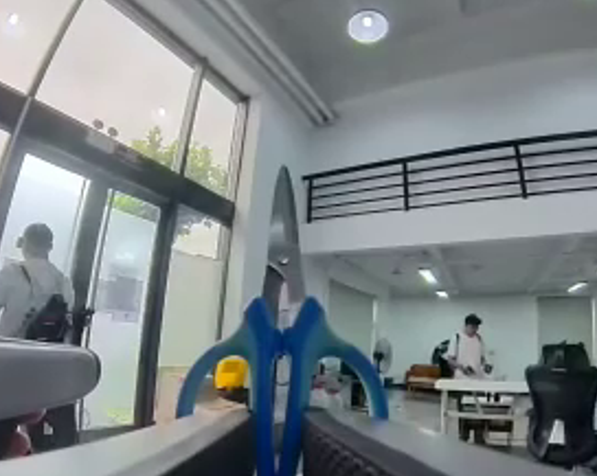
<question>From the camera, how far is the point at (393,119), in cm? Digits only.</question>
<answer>480.1</answer>
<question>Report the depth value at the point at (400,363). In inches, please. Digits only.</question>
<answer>267.2</answer>
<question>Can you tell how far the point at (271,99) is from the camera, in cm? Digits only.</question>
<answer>473.1</answer>
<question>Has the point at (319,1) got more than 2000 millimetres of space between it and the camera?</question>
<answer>yes</answer>
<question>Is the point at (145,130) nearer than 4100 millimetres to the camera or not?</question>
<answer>yes</answer>
